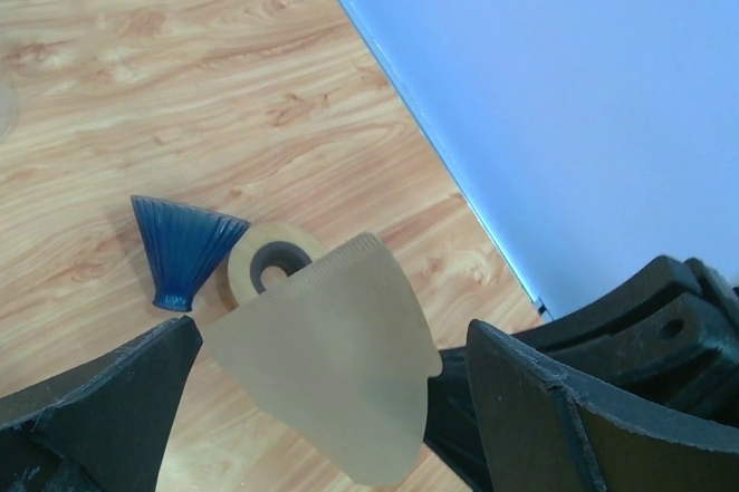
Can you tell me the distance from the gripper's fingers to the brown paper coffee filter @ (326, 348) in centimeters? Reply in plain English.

The straight-line distance between the gripper tips and the brown paper coffee filter @ (326, 348) is 3.4 cm.

